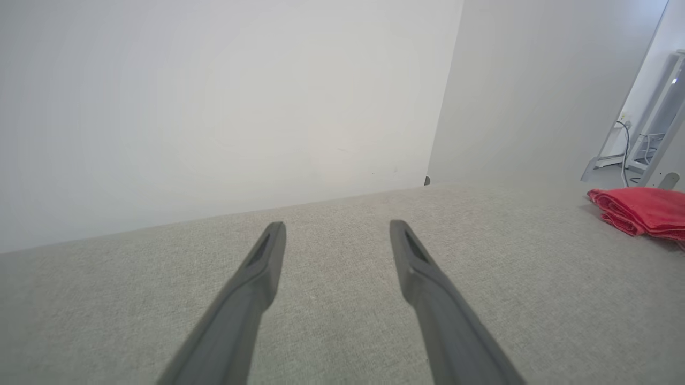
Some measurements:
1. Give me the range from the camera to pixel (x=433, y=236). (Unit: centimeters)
That's 29.5 cm.
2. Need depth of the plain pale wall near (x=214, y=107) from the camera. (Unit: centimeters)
Somewhere near 44.7 cm.
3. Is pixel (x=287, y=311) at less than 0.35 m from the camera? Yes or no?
yes
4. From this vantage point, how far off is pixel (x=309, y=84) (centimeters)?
The camera is 49.3 cm from pixel (x=309, y=84).
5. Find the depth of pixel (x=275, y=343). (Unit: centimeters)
Somewhere near 17.9 cm.
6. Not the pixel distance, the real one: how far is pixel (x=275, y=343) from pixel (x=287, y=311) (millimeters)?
About 25 mm apart.
